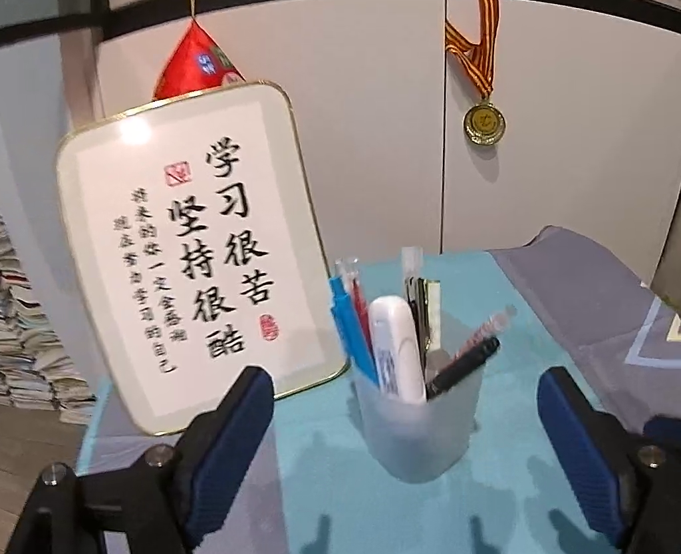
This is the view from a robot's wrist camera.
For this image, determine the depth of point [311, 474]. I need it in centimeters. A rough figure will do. Maybe 26 cm.
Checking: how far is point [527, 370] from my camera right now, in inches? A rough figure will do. I'd say 12 in.
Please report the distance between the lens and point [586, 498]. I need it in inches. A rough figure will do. Close to 3 in.
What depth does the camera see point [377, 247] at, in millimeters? Roughly 676 mm from the viewpoint.
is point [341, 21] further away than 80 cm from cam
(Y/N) N
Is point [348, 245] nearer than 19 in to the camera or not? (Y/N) N
